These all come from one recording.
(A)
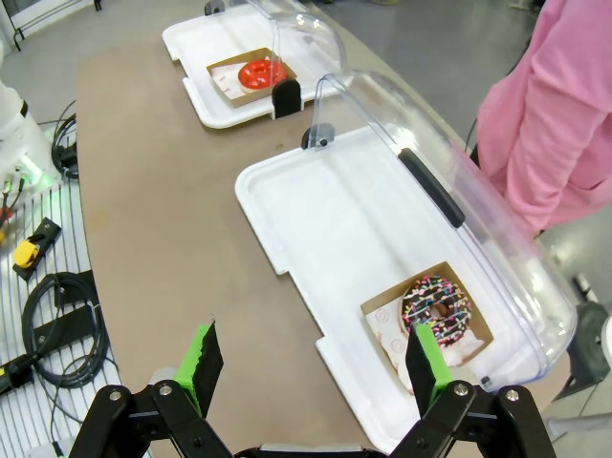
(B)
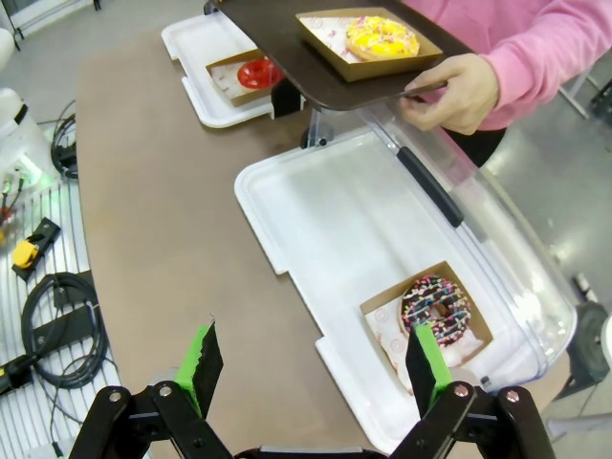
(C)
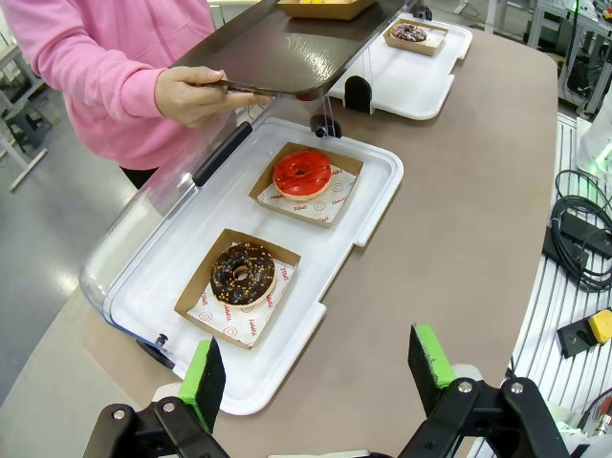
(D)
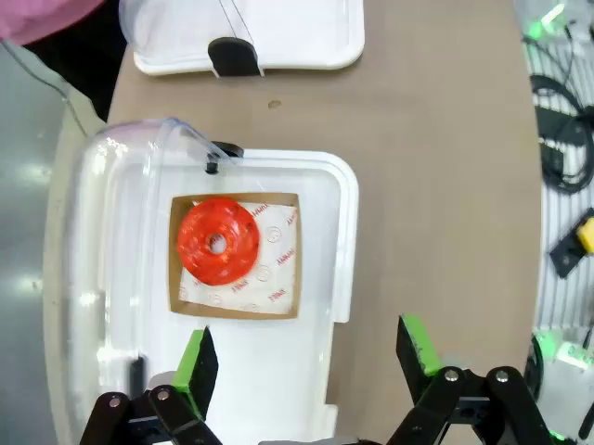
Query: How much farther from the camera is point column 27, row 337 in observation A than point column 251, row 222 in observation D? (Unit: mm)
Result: 161 millimeters
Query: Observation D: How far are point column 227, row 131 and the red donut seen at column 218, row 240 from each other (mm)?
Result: About 138 millimeters
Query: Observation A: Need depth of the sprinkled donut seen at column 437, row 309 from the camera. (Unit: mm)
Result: About 408 millimeters
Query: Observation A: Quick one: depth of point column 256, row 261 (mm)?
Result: About 476 millimeters
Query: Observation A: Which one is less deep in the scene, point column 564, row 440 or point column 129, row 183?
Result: Point column 129, row 183
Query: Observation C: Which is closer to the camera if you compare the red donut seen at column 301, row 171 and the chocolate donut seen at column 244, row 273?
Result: The chocolate donut
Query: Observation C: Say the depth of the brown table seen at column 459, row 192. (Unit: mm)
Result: About 522 millimeters
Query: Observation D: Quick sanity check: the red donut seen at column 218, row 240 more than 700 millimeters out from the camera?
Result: No
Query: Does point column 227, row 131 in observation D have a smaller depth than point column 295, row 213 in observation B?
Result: Yes
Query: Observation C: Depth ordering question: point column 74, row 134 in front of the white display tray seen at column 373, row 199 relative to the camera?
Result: No
